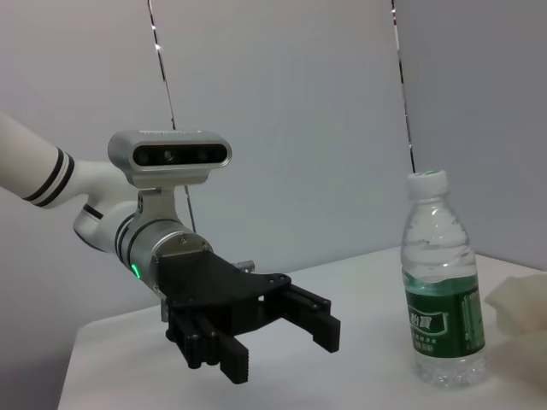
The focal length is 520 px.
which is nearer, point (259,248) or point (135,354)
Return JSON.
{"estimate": "point (135,354)"}
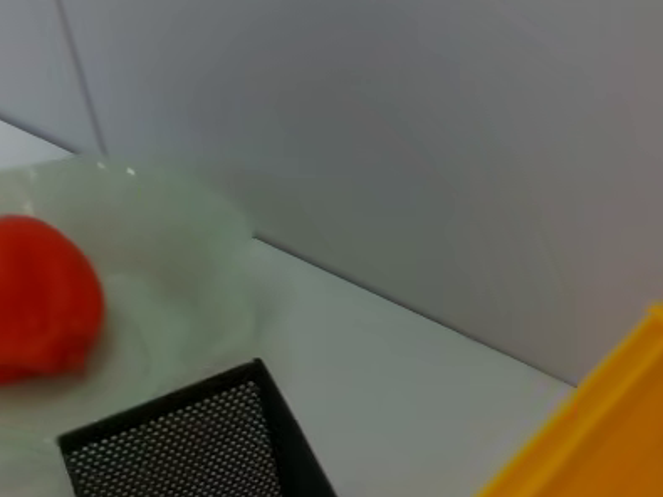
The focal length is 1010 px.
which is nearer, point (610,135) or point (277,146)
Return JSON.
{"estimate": "point (610,135)"}
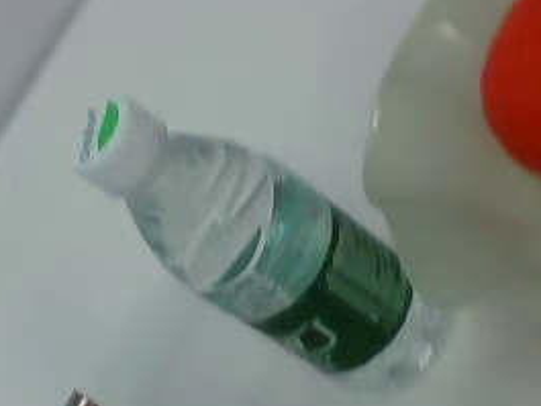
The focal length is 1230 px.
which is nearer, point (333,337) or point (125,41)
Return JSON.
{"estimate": "point (333,337)"}
